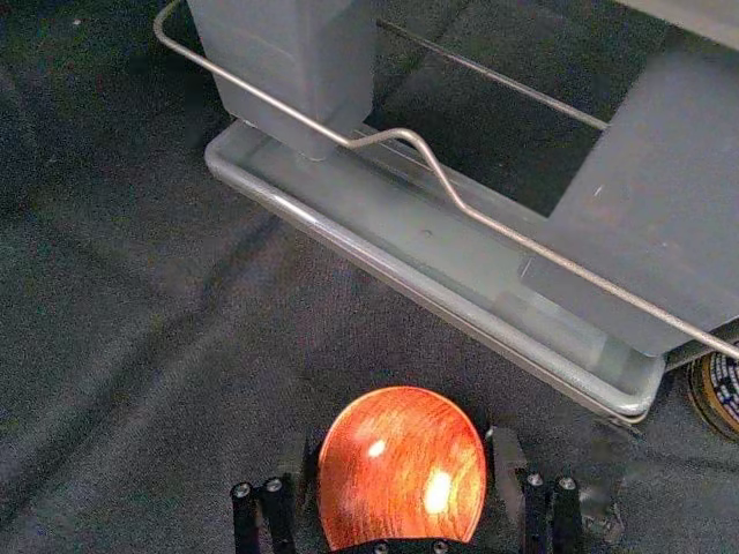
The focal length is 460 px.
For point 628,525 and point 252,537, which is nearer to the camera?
point 252,537

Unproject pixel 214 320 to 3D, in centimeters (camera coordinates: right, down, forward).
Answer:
(-7.3, 2.0, 21.6)

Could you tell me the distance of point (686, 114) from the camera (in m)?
0.095

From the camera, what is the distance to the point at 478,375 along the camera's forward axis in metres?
0.201

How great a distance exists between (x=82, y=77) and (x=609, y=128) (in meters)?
0.300

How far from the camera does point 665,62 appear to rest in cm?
9.0

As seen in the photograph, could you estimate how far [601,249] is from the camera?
138 millimetres

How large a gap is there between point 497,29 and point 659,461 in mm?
272

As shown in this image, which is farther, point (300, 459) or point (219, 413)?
point (219, 413)

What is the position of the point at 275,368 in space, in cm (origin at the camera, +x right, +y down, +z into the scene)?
(-4.2, 4.1, 20.5)

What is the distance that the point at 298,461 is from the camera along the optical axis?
14.2 centimetres

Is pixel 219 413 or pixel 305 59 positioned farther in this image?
pixel 219 413

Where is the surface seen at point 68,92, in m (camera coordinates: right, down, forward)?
(-0.181, -0.112, 0.272)

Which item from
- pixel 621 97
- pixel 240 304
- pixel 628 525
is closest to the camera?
pixel 628 525

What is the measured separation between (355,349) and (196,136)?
6.13 inches

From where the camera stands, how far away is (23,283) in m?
0.225

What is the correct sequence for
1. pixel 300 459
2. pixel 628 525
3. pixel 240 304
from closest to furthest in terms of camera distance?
1. pixel 300 459
2. pixel 628 525
3. pixel 240 304

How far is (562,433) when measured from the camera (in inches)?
7.48

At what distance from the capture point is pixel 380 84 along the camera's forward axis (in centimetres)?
28.6

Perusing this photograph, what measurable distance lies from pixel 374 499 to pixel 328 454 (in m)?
0.024

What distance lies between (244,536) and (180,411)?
9.4 centimetres

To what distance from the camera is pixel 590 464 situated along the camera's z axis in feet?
0.606

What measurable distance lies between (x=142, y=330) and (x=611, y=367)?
0.688ft
